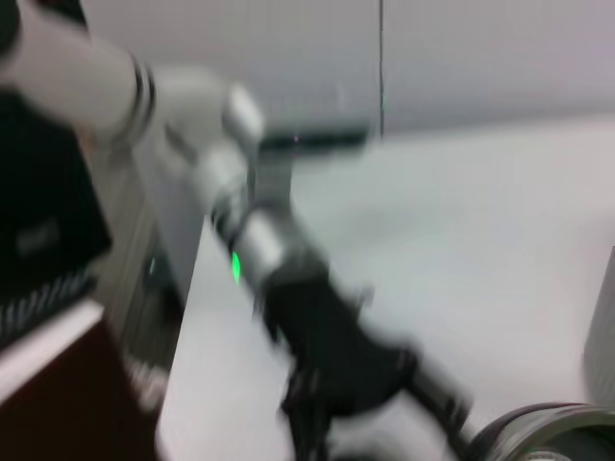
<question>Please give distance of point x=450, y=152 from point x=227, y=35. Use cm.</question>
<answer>32.2 cm.</answer>
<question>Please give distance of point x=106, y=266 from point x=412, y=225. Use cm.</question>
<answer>135.2 cm.</answer>
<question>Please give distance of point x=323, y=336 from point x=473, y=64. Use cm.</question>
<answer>52.1 cm.</answer>
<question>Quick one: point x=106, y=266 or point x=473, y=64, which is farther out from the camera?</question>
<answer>Point x=106, y=266.</answer>
